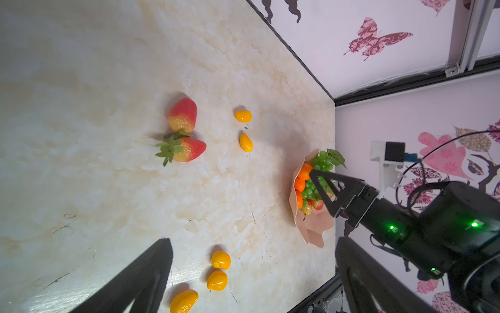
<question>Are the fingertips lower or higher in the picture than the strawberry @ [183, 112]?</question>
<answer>Lower.</answer>
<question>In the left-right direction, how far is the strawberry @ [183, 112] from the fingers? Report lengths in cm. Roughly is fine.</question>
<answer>Left by 10cm.</answer>
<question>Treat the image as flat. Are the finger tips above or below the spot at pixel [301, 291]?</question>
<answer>Above.</answer>
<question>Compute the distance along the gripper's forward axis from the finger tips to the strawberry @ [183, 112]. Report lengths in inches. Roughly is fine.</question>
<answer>~8in.</answer>
